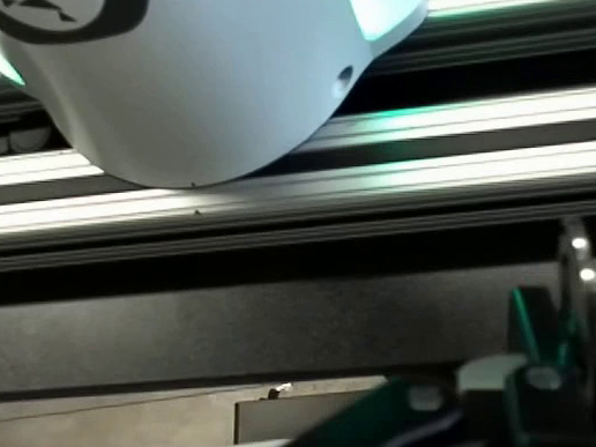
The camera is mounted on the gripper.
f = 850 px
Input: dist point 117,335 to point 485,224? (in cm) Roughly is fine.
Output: 16cm.
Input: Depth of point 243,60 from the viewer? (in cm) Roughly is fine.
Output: 29cm.
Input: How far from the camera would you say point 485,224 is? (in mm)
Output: 331mm.
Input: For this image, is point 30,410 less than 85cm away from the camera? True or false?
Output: False.
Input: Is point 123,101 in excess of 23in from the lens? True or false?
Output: False.
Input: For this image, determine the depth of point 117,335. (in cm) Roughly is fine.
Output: 37cm.
